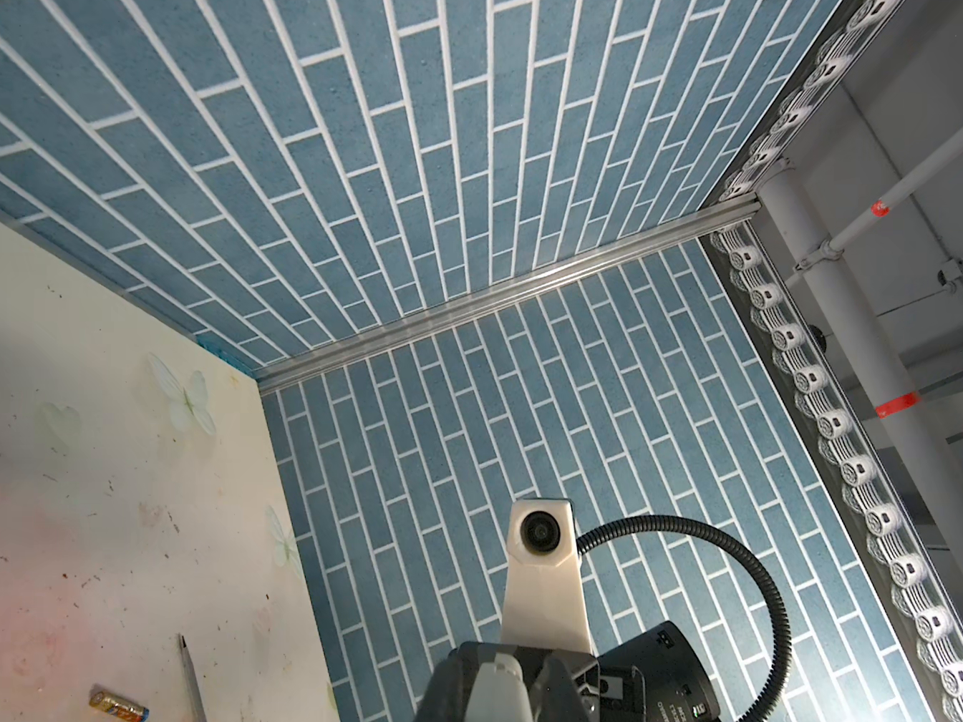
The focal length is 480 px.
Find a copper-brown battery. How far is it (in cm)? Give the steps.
Location: (107, 703)
Endpoints: (91, 695), (146, 718)
Size in the image = √((146 - 91)² + (718 - 695)²) = 60 px
True size ≈ 4.1 cm
Distance = focal length · true size / size in the image = 480 · 4.1 / 60 = 32.8 cm
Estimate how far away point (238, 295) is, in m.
0.62
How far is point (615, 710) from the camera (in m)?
0.23
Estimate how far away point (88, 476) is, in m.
0.38
